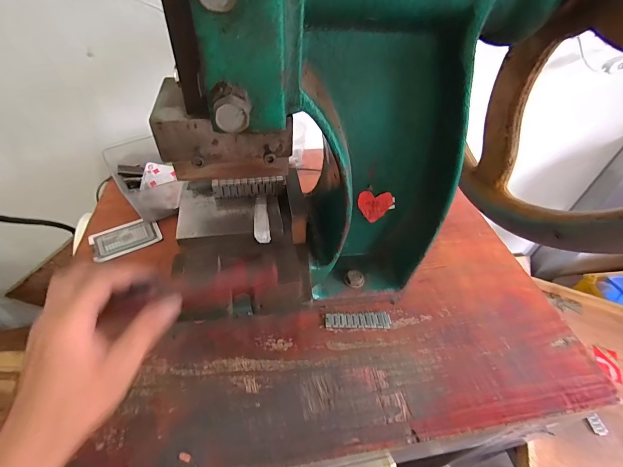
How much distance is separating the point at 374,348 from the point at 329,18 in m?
0.306

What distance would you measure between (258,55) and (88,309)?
7.43 inches

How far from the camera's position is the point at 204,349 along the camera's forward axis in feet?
1.116

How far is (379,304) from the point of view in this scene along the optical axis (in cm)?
38.7

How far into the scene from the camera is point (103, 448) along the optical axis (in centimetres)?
27.4

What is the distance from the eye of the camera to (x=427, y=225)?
1.243ft

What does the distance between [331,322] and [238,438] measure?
146mm

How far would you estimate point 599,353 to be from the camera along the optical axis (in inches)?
22.81

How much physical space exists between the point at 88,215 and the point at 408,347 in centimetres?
48.3

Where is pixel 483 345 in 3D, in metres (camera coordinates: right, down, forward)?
(0.195, 0.127, 0.360)

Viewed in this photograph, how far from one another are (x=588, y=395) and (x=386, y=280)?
22.9 centimetres

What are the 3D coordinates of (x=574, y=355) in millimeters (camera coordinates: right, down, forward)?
(295, 137, 355)

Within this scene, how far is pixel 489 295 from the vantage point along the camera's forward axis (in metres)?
0.405

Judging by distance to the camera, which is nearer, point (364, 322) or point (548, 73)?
point (364, 322)

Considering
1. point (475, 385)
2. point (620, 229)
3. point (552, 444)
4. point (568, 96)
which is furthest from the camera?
point (568, 96)

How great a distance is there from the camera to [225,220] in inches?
12.38

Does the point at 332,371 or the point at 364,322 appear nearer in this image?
the point at 332,371

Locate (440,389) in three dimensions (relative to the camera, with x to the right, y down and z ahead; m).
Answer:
(0.131, 0.159, 0.323)

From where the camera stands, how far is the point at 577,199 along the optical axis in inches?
34.34

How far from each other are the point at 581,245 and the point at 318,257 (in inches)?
8.54

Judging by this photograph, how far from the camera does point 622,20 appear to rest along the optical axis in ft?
0.645

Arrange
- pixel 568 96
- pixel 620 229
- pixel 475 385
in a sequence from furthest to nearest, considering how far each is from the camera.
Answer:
pixel 568 96
pixel 475 385
pixel 620 229
